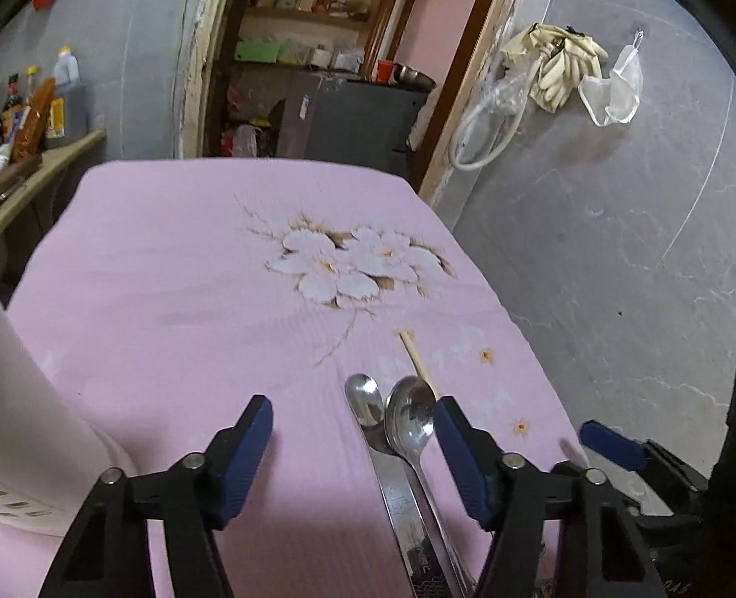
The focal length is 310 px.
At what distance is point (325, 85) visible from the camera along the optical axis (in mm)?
859

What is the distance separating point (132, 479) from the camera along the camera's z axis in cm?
5.7

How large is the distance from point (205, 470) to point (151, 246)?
0.221 metres

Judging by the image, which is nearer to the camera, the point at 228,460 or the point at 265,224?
the point at 228,460

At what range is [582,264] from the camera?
0.567m

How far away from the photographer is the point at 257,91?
142.9 cm

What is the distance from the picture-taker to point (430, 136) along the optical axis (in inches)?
33.83

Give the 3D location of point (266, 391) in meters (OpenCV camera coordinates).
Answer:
(-0.056, 0.051, 0.158)

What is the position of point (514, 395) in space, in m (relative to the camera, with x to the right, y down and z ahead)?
(0.112, 0.071, 0.206)

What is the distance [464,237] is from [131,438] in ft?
3.239

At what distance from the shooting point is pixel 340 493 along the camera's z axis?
0.417ft

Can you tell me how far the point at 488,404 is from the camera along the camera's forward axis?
193 millimetres

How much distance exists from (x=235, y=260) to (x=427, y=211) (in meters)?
0.266

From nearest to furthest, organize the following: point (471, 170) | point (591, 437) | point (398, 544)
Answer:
point (398, 544), point (591, 437), point (471, 170)

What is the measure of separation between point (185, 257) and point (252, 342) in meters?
0.105

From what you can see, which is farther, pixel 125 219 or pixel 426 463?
pixel 125 219

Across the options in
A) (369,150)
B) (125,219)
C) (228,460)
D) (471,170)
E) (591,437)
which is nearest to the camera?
(228,460)

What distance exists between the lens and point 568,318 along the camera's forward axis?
60.5 centimetres

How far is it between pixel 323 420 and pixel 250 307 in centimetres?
9.3

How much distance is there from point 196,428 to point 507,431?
0.194 metres

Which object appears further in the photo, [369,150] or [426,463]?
[369,150]

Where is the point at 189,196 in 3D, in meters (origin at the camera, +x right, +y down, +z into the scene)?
(-0.191, -0.115, 0.277)

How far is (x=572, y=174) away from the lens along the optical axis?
56.2cm
